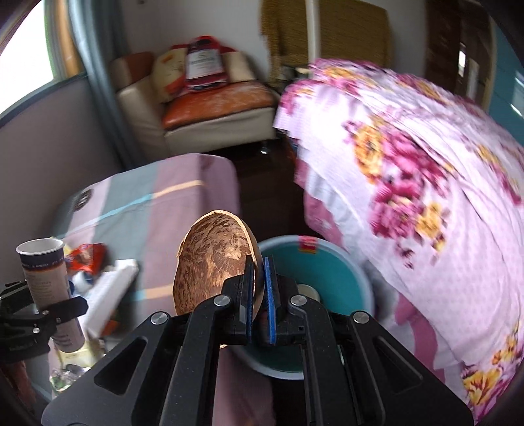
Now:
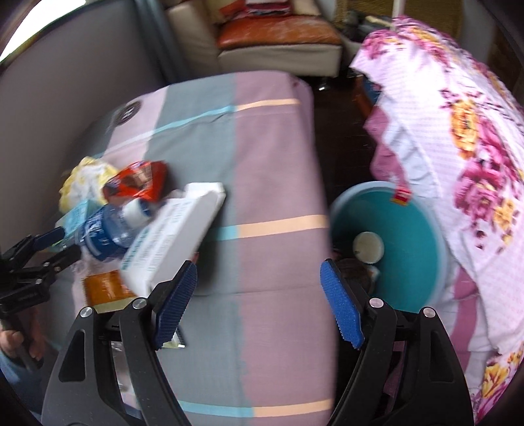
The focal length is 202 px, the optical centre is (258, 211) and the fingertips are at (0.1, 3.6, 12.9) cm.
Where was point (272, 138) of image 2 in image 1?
[174, 219]
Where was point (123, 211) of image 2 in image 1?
[74, 280]
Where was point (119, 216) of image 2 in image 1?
[73, 284]
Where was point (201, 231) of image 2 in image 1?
[118, 295]
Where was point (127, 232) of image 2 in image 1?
[77, 295]
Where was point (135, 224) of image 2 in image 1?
[82, 290]
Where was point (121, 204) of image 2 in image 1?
[73, 275]
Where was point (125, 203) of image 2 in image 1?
[76, 274]
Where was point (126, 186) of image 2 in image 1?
[77, 262]
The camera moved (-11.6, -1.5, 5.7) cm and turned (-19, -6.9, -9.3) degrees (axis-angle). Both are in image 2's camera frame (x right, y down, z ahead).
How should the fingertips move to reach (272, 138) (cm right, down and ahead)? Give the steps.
Same point in image 1: (174, 219)
Lens distortion: too large to triangulate
Depth by eye ≈ 26.4 cm
Right of the camera ≈ 1.9 cm
Down from the camera ≈ -10.1 cm
From the fingertips = (right, down, depth) − fingertips = (1.9, -10.1, 26.4) − (0.1, 3.6, 12.9) = (1.8, -13.7, 13.5) cm
Between the fingers? no
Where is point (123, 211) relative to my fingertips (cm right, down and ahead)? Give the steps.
Same point in image 1: (74, 280)
Lens distortion: too large to triangulate
Depth by eye ≈ 19.3 cm
Right of the camera ≈ -15.4 cm
Down from the camera ≈ 0.0 cm
From the fingertips = (right, down, depth) − fingertips = (-15.4, 0.0, 19.3) − (0.1, 3.6, 12.9) = (-15.5, -3.6, 6.4) cm
Between the fingers? no
